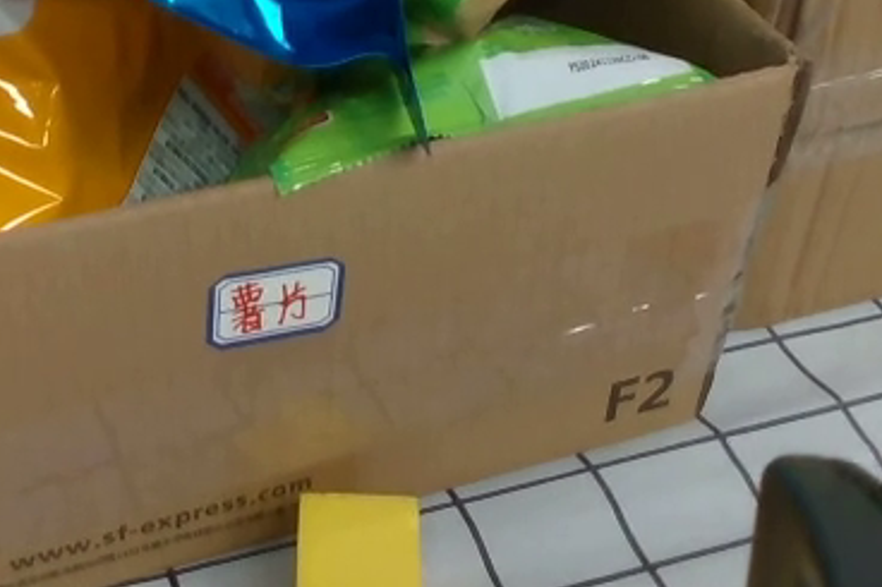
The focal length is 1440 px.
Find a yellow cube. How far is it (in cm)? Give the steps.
Pixel: (358, 540)
Endpoints: (298, 578), (420, 578)
Apparent size = 420 - 298 = 122 px
Real size ≈ 3.5 cm
Depth = focal length · real size / apparent size = 1440 · 3.5 / 122 = 41.3 cm
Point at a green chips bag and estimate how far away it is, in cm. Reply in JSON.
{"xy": [533, 68], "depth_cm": 40.9}
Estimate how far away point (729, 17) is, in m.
0.438
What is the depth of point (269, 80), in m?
0.454
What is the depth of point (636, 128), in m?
0.397
